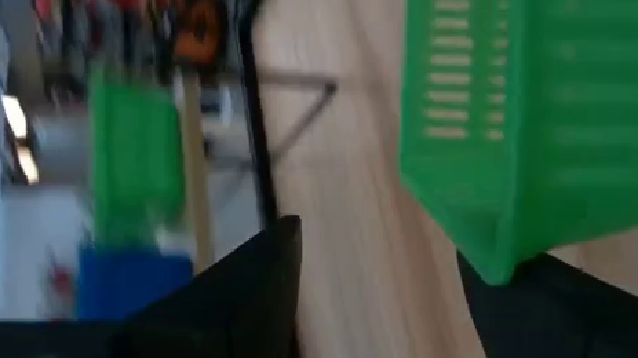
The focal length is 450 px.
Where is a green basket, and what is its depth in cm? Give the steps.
Pixel: (138, 183)
Edges: (91, 160), (180, 158)
Apparent span = sqrt((180 - 91)^2 + (160 - 158)^2) = 89 px
Real span: about 6.4 cm
Distance = focal length * real span / apparent span = 450 * 6.4 / 89 = 32.4 cm
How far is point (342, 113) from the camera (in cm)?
43.5
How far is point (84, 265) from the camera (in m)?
0.293
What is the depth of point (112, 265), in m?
0.299
